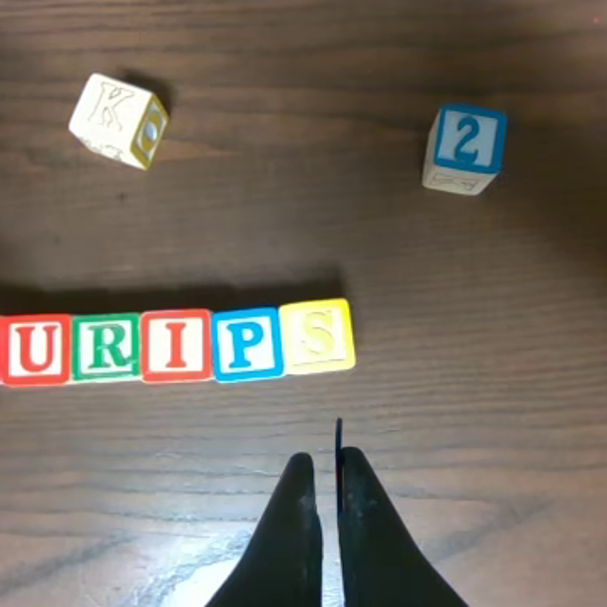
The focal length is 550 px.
Operator: how wide would u say the blue-edged cube seen at 248,359 is
1. 0.7 inches 2. 1.1 inches
Robot: 2
Operator: Would you mind estimating how wide the green cube seen at 103,334 is?
1. 0.3 inches 2. 1.1 inches 3. 0.6 inches
Robot: 2
Operator: Tell me the distance between the blue-edged cube seen at 248,359 and the green cube seen at 103,334.
1. 9.3 inches 2. 2.5 inches 3. 17.9 inches 4. 4.8 inches
Robot: 2
